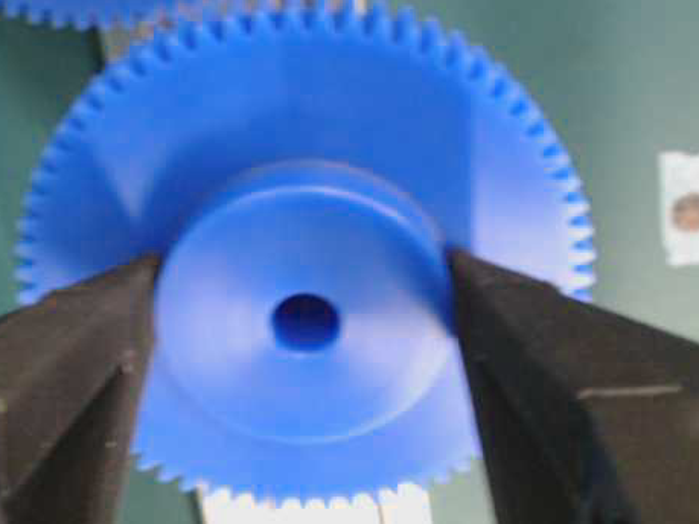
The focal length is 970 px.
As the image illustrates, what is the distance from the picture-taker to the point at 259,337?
0.509ft

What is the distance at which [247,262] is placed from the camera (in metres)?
0.149

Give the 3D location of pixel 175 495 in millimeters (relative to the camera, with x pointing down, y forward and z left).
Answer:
(73, 304, 54)

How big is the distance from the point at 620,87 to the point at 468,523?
141mm

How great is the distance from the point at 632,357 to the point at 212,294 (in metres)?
0.071

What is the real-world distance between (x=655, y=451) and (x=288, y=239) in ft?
0.243

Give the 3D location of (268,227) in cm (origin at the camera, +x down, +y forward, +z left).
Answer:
(-0.5, 14.7, 1.2)

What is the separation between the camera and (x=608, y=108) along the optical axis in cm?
25.8

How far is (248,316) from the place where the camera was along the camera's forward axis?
154mm

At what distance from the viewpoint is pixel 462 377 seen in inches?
6.49

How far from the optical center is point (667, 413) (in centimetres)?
9.2

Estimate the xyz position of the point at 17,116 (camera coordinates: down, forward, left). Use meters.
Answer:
(-0.040, 0.261, 0.091)

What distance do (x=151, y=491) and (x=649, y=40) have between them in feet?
0.647

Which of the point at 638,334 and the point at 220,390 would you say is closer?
the point at 638,334

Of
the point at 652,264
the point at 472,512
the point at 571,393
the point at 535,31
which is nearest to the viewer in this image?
the point at 571,393

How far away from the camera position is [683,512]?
75mm

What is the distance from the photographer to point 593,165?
26.4 centimetres

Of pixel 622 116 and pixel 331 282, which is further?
pixel 622 116

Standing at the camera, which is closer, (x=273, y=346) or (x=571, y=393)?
(x=571, y=393)

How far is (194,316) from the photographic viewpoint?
15.3cm

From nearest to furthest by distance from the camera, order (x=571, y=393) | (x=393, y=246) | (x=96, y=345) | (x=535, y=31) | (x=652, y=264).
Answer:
(x=571, y=393)
(x=96, y=345)
(x=393, y=246)
(x=535, y=31)
(x=652, y=264)

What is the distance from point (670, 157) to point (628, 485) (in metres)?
0.200

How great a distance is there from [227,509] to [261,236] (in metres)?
0.154
